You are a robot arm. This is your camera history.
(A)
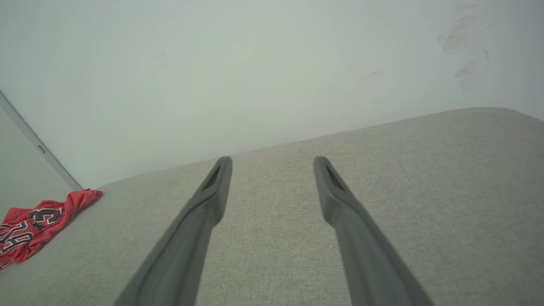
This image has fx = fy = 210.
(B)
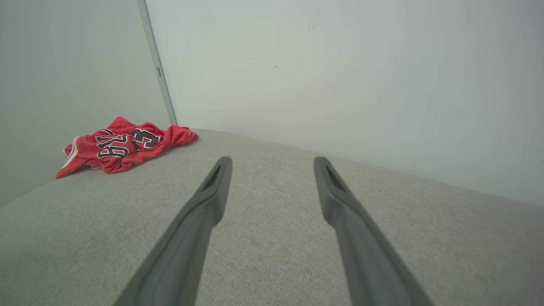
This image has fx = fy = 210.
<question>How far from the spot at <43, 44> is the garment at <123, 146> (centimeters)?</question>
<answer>55.1</answer>
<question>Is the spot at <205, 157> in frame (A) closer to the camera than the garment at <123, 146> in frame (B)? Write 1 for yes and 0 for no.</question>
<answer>0</answer>
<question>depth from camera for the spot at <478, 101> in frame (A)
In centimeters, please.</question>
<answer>51.6</answer>
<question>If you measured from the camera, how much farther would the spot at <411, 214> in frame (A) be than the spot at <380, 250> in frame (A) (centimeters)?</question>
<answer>16.5</answer>
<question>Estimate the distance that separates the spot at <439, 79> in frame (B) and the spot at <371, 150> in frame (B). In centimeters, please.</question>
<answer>21.1</answer>
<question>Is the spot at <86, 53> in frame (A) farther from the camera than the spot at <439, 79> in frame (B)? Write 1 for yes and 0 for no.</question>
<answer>1</answer>
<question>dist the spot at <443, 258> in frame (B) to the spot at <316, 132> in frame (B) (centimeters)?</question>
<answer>44.0</answer>
